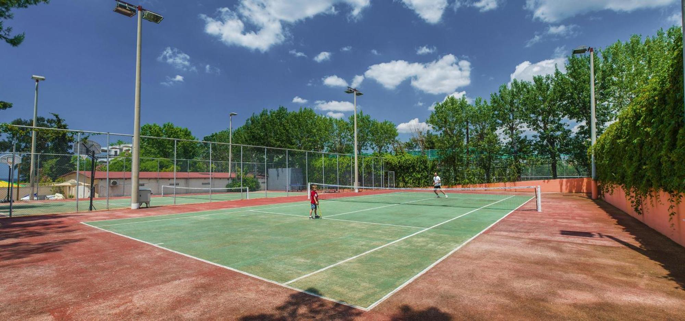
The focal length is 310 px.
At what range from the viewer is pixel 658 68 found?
82.6 feet

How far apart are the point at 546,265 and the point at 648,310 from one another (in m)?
2.01

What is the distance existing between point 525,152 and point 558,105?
5937 mm

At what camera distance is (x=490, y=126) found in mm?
39188

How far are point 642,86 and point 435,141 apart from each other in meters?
34.3

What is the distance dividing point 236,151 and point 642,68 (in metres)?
38.7

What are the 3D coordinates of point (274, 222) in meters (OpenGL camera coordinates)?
(-2.58, -2.33, -11.81)

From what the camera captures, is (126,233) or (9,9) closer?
(126,233)

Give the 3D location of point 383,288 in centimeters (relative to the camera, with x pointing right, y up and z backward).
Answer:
(65, -203, -495)

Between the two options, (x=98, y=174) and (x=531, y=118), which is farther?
(x=531, y=118)

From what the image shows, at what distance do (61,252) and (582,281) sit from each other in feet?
35.7

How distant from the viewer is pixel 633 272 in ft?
18.3

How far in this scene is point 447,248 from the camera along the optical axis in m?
7.54

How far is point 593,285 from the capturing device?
5.01 metres

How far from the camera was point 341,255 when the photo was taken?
22.7 feet

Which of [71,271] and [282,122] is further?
[282,122]

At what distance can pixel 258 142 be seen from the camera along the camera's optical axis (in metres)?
52.3

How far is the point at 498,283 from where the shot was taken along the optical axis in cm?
516

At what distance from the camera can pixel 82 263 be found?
6.47 metres

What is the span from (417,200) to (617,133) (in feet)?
35.7

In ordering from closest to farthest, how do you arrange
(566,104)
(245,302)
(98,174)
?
1. (245,302)
2. (98,174)
3. (566,104)

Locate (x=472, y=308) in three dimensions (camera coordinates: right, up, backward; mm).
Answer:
(1776, -2014, -4254)

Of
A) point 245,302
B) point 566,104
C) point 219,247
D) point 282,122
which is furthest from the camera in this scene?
point 282,122
